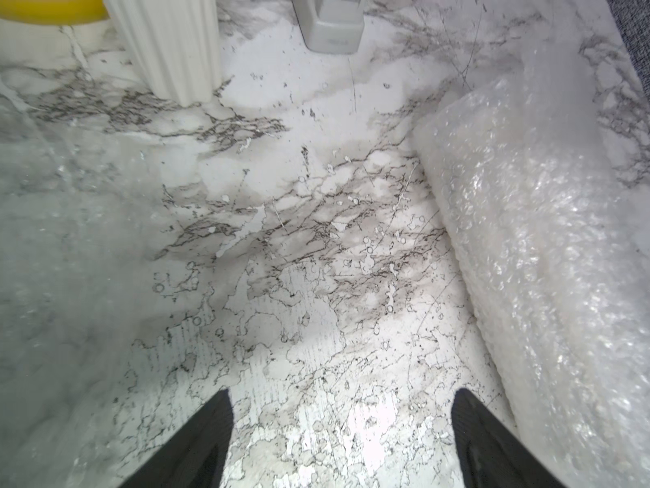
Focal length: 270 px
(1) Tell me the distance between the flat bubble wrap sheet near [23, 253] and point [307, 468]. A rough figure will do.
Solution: About 20 cm
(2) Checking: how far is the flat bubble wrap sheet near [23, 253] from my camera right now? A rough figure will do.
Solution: About 16 cm
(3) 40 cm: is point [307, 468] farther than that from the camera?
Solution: No
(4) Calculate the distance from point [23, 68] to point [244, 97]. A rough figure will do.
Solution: About 13 cm
